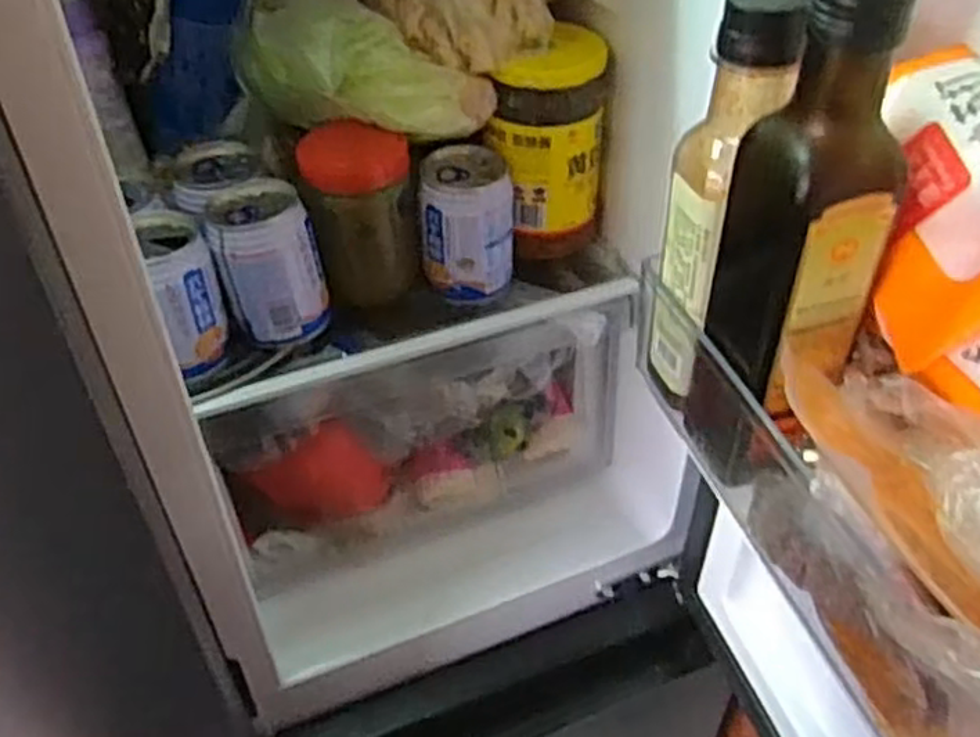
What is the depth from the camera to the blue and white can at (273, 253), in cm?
58.0
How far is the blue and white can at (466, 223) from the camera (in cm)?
61.3
